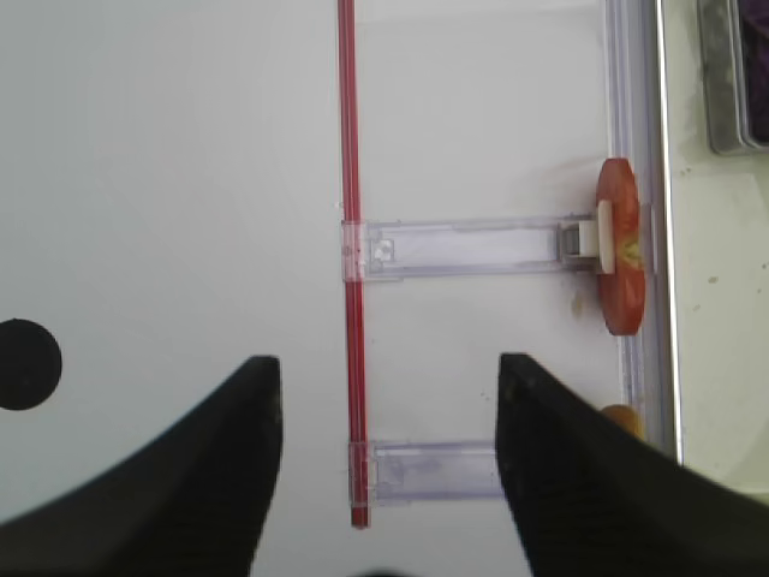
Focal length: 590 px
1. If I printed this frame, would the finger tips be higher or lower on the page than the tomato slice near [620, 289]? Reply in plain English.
In the frame, the finger tips appear lower than the tomato slice near [620, 289].
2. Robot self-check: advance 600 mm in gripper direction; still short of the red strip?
no
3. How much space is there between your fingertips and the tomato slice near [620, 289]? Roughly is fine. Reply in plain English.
Distance from the fingertips to the tomato slice near [620, 289]: 219 mm.
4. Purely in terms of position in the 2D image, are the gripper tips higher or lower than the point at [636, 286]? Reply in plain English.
In the 2D image, the gripper tips appear lower than the point at [636, 286].
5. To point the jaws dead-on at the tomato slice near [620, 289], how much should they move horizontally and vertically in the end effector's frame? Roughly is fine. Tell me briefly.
The gripper should go 121 mm right and 55 mm down.
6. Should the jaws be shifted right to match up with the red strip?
no
